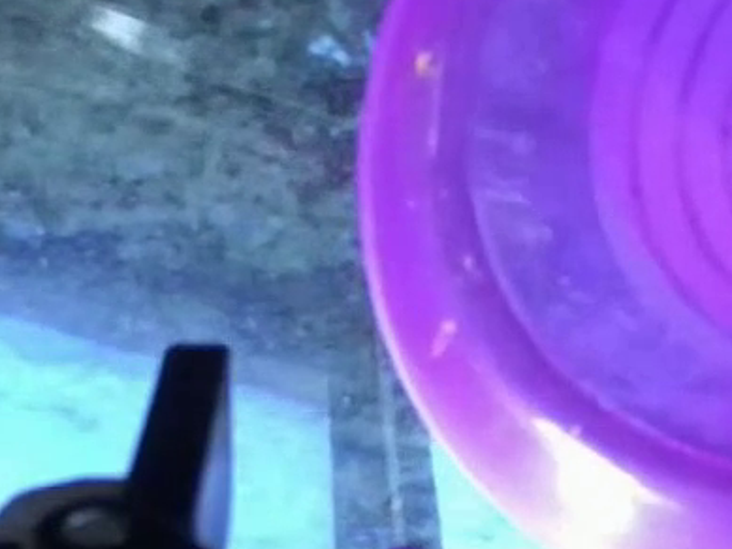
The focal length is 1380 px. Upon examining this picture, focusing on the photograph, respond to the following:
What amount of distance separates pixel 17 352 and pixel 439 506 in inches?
3.91

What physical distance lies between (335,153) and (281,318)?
0.040m

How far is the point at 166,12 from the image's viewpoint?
0.247 meters

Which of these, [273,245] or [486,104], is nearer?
[486,104]

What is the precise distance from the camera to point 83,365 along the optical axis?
0.940ft

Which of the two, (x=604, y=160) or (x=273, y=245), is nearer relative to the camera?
(x=604, y=160)

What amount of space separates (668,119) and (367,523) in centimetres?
13.9

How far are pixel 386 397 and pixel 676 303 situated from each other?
0.086 meters

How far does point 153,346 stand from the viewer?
28.5cm

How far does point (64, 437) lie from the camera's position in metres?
0.296

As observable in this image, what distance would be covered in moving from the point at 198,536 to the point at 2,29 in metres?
0.147

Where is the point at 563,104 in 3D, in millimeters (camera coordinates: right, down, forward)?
(29, -25, 206)

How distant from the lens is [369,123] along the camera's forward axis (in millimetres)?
185

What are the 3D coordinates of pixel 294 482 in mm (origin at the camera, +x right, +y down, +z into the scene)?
(-16, 46, 306)

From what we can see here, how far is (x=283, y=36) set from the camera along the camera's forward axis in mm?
250

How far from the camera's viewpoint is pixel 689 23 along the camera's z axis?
0.200 m

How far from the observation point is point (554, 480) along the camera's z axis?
0.229 m

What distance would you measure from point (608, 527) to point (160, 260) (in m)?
0.102

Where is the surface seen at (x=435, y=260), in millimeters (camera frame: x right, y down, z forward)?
(10, -2, 208)

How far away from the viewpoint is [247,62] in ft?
0.828
